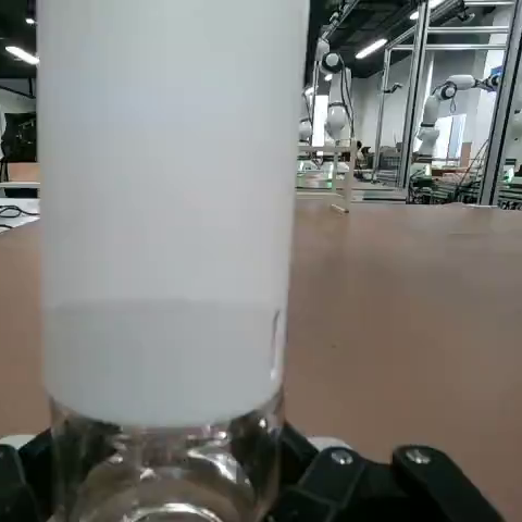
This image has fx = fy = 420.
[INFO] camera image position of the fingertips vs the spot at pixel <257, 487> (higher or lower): higher
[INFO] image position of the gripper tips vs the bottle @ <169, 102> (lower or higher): lower
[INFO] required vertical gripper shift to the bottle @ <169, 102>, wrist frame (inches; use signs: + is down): -3.5
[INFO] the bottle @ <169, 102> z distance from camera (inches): 3.0
